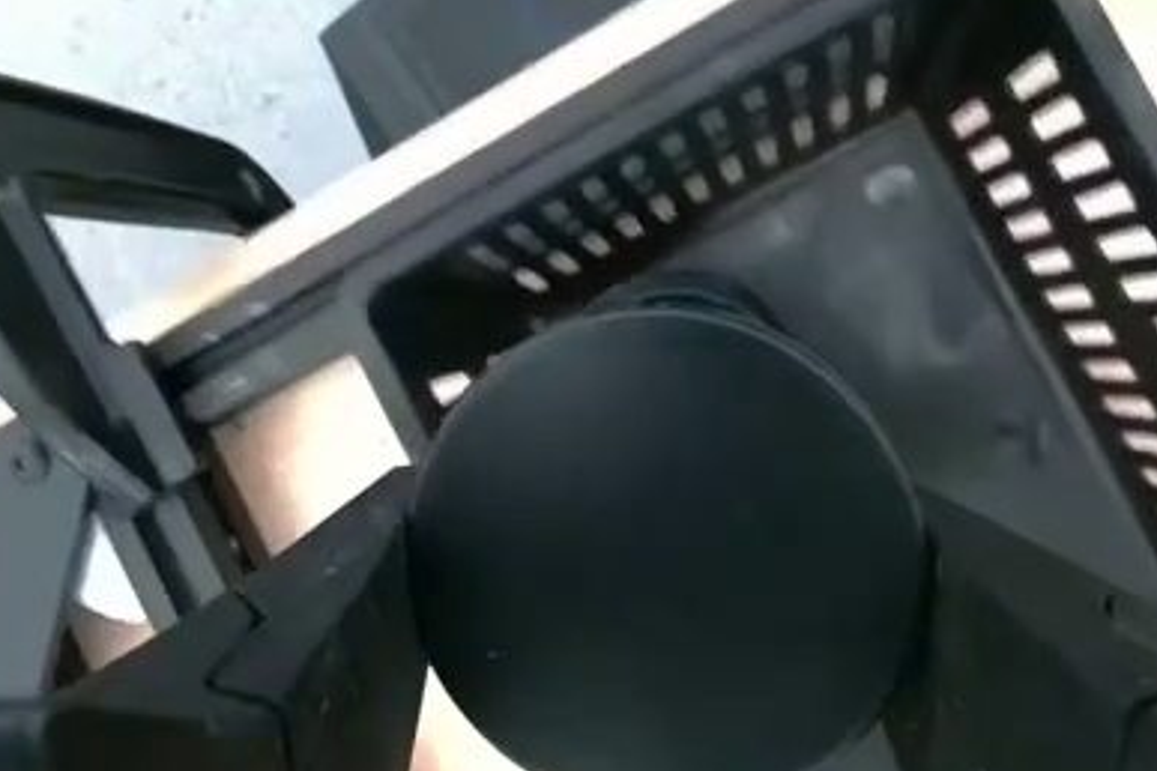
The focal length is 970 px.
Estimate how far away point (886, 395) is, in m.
0.184
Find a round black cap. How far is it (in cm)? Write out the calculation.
Location: (665, 527)
Endpoints: (456, 696), (869, 421)
Size in the image = √((869 − 456)² + (696 − 421)²) = 496 px
True size ≈ 4.5 cm
Depth = focal length × true size / size in the image = 970 × 4.5 / 496 = 8.8 cm
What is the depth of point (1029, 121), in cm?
14.6
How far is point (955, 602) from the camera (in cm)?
8.0
